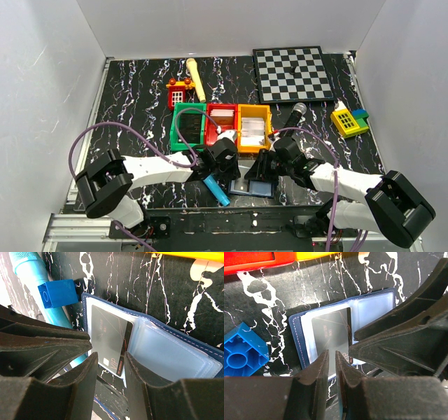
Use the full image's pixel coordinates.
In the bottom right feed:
[request] In which direction and by how much should the end effector translate sideways to align with the dark credit card at column 329, row 334? Tell me briefly.
[reply] Maybe 0.3 cm left.
[request] What is the projected distance from the fingertips to the dark credit card at column 329, row 334 along the approach direction? Tell me briefly.
[reply] 2.8 cm.
[request] Is the blue toy brick at column 241, row 352 inside 5.2 cm of the manipulator's finger tips?
[reply] No
